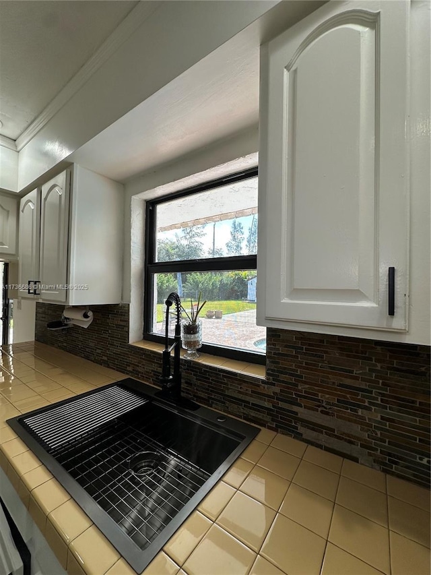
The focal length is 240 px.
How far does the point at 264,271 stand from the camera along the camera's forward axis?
68 cm

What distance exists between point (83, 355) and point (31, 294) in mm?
579

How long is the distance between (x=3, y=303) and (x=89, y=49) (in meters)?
2.54

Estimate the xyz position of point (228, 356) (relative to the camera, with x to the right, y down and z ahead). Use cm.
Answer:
(7, 36, 124)

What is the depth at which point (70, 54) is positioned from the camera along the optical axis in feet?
3.58

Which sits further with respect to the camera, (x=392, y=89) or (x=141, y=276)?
(x=141, y=276)

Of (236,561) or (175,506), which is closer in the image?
(236,561)

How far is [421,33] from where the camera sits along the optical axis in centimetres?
49

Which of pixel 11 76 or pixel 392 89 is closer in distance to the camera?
pixel 392 89

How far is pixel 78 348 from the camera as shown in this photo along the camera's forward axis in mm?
1854

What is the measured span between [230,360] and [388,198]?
3.12ft

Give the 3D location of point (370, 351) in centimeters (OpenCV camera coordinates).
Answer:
(49, 20, 76)

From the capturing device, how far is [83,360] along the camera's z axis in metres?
1.78

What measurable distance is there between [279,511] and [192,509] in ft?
0.72

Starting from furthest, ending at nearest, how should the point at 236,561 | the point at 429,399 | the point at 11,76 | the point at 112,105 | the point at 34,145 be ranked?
the point at 34,145 > the point at 11,76 > the point at 112,105 > the point at 429,399 > the point at 236,561

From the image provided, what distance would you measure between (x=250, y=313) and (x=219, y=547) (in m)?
0.84

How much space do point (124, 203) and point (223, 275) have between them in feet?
2.93

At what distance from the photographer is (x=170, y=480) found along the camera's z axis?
82cm

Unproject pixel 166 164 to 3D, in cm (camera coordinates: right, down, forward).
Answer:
(-29, -72, 140)

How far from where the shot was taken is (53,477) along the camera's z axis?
2.30 ft

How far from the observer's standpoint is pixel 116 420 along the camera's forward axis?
103 centimetres

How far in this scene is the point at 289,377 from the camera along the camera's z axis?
2.97 feet

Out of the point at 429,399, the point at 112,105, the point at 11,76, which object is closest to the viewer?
the point at 429,399
